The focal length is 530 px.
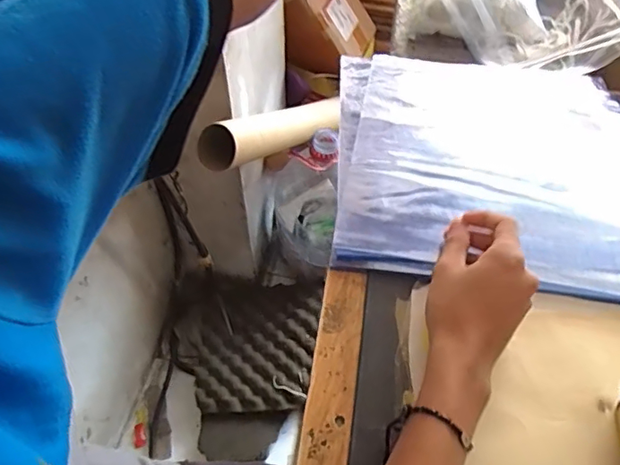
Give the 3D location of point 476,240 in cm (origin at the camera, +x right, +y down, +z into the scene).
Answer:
(13.6, 0.7, 42.0)

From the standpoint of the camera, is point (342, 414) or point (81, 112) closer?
point (81, 112)

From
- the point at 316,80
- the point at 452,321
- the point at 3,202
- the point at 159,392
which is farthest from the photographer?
the point at 316,80

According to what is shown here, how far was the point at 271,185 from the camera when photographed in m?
1.429

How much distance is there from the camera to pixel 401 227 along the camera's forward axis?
0.468 metres

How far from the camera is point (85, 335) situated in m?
0.977

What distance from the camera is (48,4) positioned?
23.2 cm

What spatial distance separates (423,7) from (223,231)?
74.4 centimetres

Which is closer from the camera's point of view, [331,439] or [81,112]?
[81,112]

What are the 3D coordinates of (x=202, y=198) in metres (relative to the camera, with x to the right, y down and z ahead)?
(-0.234, -0.073, 1.172)

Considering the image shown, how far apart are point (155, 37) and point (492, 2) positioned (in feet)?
1.688

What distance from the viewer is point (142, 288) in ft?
3.967

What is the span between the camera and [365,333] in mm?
416

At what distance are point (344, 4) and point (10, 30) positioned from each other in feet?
4.307

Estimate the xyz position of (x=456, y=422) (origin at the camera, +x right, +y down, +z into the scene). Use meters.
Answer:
(0.091, 0.118, 0.318)

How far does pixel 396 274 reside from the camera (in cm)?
44.4

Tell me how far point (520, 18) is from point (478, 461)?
52.7 centimetres

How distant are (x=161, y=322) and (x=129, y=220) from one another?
1.017 ft

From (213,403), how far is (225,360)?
0.347 ft

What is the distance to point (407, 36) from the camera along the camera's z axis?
690 mm

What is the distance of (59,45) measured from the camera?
0.742ft

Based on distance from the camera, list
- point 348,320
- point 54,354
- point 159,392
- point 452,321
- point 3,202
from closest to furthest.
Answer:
point 3,202 → point 54,354 → point 452,321 → point 348,320 → point 159,392
